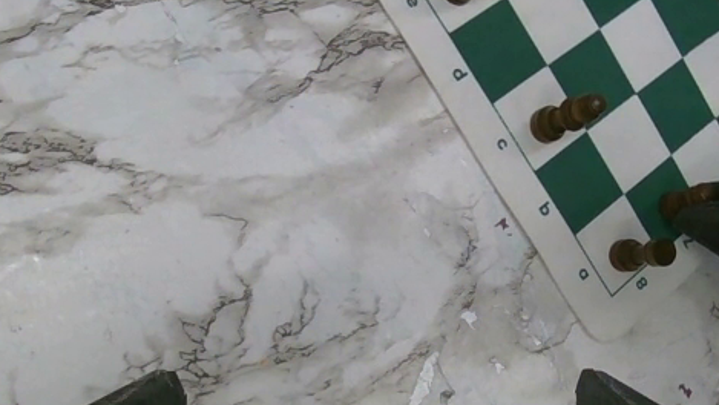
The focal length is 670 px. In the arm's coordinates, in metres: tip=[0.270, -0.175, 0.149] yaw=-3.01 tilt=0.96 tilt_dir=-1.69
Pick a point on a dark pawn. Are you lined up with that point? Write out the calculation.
Dark pawn: at (630, 255)
Spot straight below the gripper: (279, 360)
Offset right in the image ≈ 0.170 m
Offset up in the image ≈ 0.050 m
Image right, in the arm's axes = (cos(yaw), sin(yaw)) = (cos(-3.01), sin(-3.01)) = (-0.991, -0.131)
Image up, in the arm's axes = (-sin(yaw), cos(yaw)) = (0.131, -0.991)
Move = offset right × image right + offset up × image up = 0.170 × (-0.991, -0.131) + 0.050 × (0.131, -0.991) = (-0.162, -0.072) m
Goal = tip + move = (0.270, -0.175) + (-0.162, -0.072) = (0.108, -0.247) m
Distance to move = √((-0.162)² + (-0.072)²) = 0.177 m
Lined up (within 0.02 m)? 0.177 ≥ 0.02, so no
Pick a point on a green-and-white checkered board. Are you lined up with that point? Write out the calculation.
Green-and-white checkered board: at (689, 20)
Spot straight below the gripper: (279, 360)
Offset right in the image ≈ 0.210 m
Offset up in the image ≈ 0.176 m
Image right, in the arm's axes = (cos(yaw), sin(yaw)) = (cos(-3.01), sin(-3.01)) = (-0.991, -0.131)
Image up, in the arm's axes = (-sin(yaw), cos(yaw)) = (0.131, -0.991)
Move = offset right × image right + offset up × image up = 0.210 × (-0.991, -0.131) + 0.176 × (0.131, -0.991) = (-0.185, -0.202) m
Goal = tip + move = (0.270, -0.175) + (-0.185, -0.202) = (0.085, -0.377) m
Distance to move = √((-0.185)² + (-0.202)²) = 0.274 m
Lined up (within 0.02 m)? 0.274 ≥ 0.02, so no
